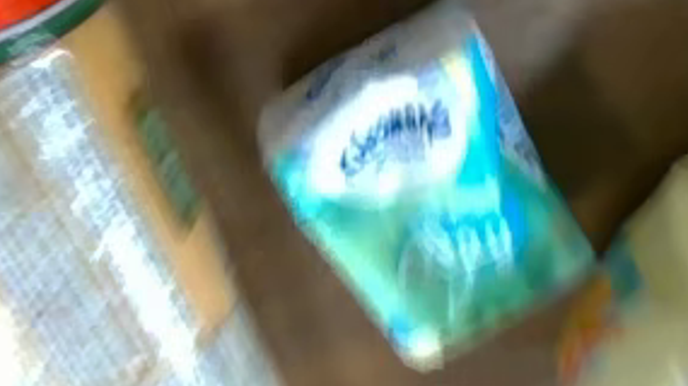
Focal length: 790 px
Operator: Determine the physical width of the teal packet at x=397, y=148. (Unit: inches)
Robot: approximately 2.1 in
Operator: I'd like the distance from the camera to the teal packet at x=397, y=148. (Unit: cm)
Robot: approximately 16.6 cm
